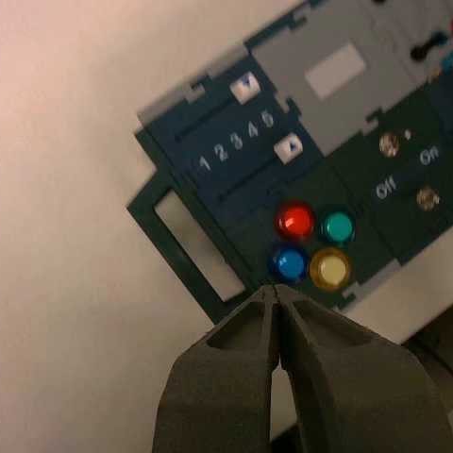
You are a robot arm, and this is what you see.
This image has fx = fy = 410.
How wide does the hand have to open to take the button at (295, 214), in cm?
2.9 centimetres or so.
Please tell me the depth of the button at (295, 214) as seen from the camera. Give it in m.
That's 0.309 metres.
